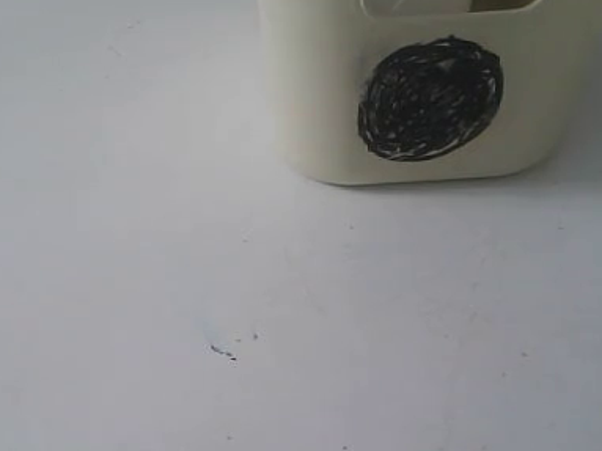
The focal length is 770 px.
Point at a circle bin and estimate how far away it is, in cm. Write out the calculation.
Position in the image: (429, 99)
Edges: (269, 88), (579, 88)
Size in the image = 579 − 269 = 310 px
Physical size ≈ 14.5 cm
Depth = focal length × physical size / size in the image = 770 × 14.5 / 310 = 36.0 cm
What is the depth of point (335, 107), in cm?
36.2
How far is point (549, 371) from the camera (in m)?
0.30
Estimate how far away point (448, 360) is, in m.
0.31
